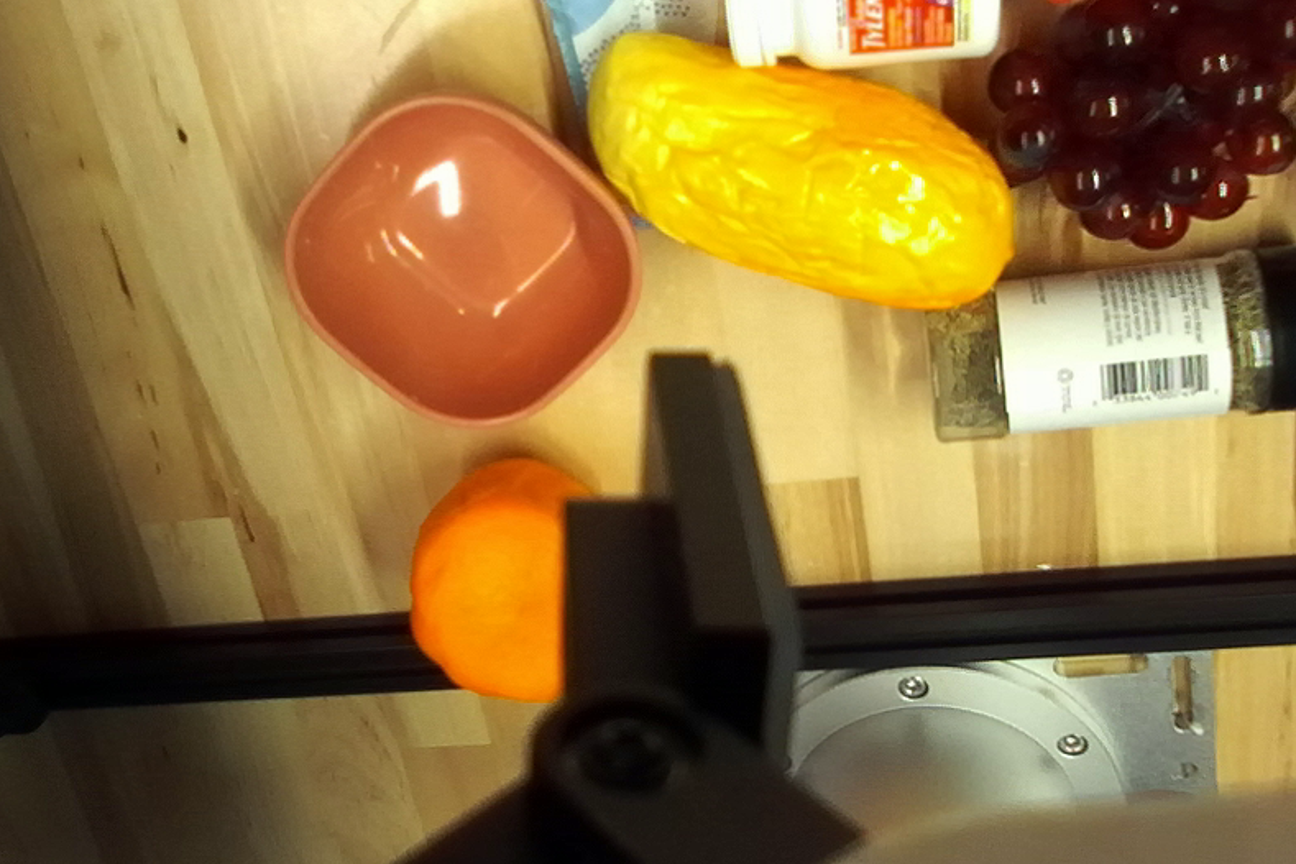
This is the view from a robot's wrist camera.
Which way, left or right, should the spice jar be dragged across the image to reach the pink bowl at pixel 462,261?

left

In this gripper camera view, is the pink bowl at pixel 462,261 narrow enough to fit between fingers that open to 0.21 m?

yep

